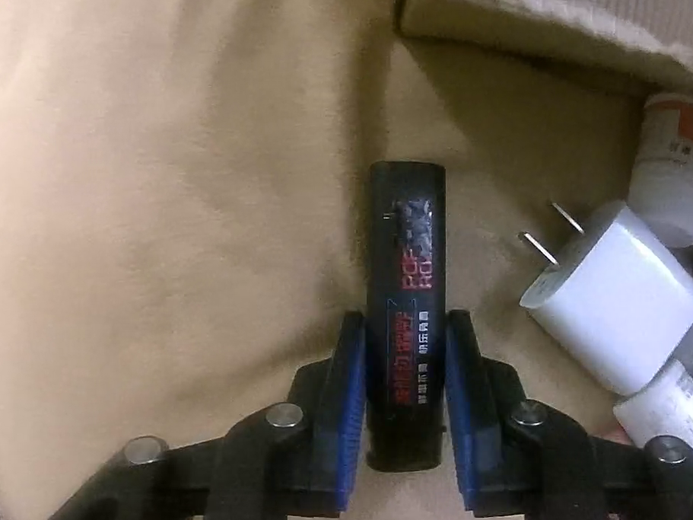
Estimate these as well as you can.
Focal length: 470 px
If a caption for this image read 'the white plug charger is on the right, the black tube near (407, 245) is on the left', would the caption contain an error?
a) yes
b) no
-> b
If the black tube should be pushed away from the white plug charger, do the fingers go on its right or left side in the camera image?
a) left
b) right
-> b
